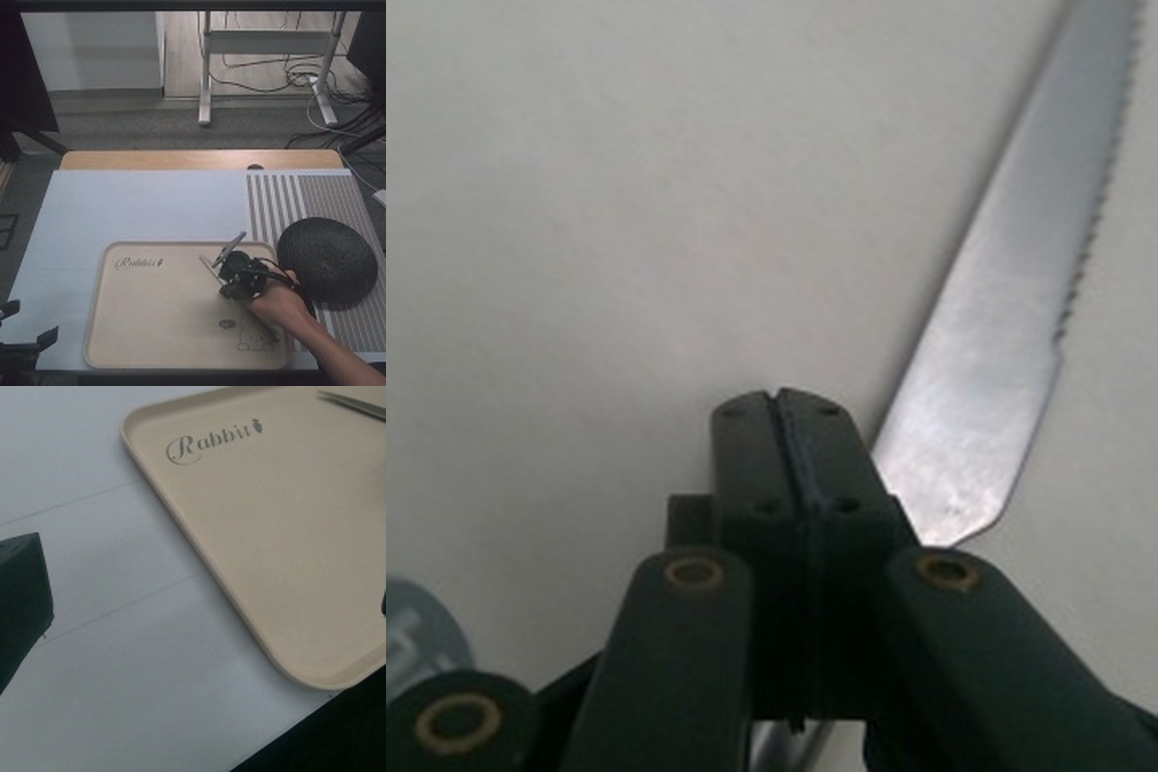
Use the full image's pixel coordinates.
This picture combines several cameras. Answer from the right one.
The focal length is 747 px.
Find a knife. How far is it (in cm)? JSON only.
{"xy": [1012, 327], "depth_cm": 11.0}
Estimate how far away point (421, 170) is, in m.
0.118
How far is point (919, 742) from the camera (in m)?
0.065
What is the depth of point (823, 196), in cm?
11.3
